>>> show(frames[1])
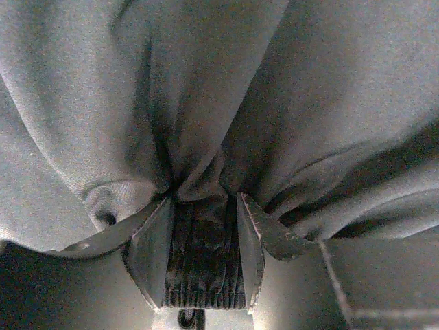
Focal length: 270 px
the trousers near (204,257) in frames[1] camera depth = 133mm.
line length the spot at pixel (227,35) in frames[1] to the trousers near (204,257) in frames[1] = 100mm.
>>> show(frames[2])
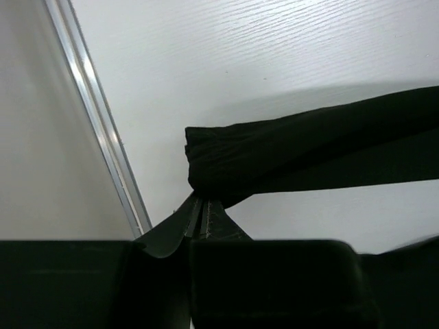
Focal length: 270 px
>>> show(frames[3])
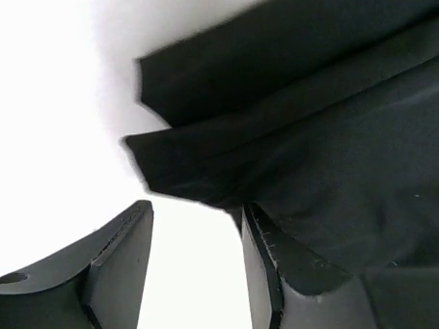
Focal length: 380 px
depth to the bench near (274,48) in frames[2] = 277mm.
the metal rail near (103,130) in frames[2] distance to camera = 351mm.
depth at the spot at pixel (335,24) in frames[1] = 98mm.
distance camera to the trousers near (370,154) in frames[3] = 147mm.
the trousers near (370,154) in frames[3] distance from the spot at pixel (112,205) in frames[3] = 117mm.
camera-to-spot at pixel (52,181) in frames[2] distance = 306mm.
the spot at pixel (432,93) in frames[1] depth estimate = 109mm.
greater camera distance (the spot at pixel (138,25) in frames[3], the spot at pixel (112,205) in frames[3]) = The spot at pixel (112,205) in frames[3].
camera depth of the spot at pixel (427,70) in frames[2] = 260mm.
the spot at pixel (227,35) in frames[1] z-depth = 98mm.
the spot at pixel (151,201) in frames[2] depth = 365mm.
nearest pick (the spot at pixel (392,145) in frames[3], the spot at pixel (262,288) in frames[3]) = The spot at pixel (262,288) in frames[3].
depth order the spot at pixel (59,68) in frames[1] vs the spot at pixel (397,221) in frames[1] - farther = The spot at pixel (397,221) in frames[1].
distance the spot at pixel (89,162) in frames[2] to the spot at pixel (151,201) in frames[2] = 98mm.
